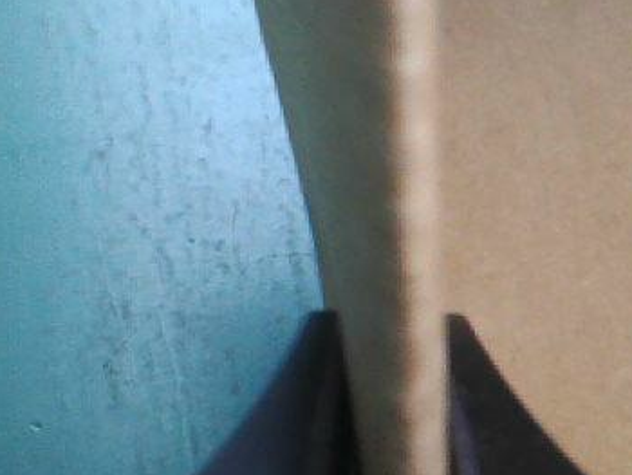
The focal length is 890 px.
(1) I'd like the distance from the camera to point 26,51.
Solution: 13.4 inches
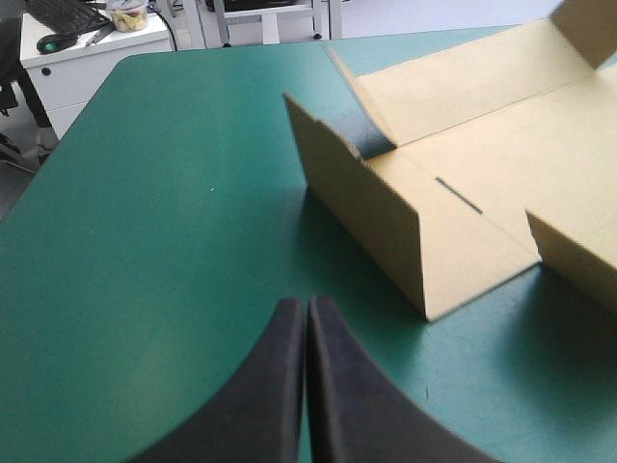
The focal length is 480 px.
(2) I'd like the distance from the camera to point 383,102.
Solution: 20.6 inches
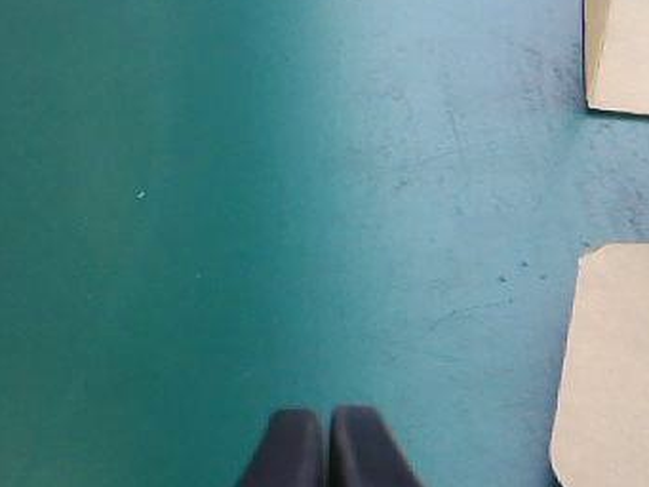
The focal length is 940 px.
(3) I'd like the distance from the camera to point 181,160.
Solution: 19.1 inches
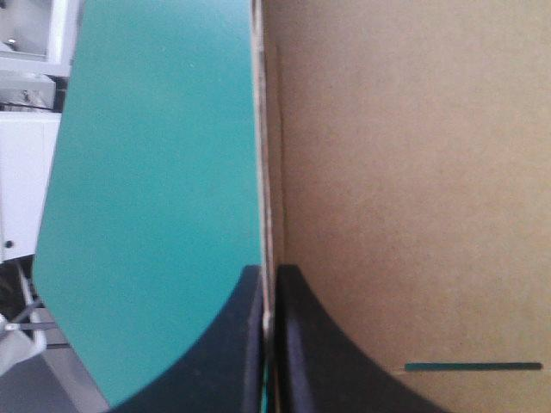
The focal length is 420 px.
(4) I'd like the distance from the camera to point 65,237.
Solution: 20.9 inches
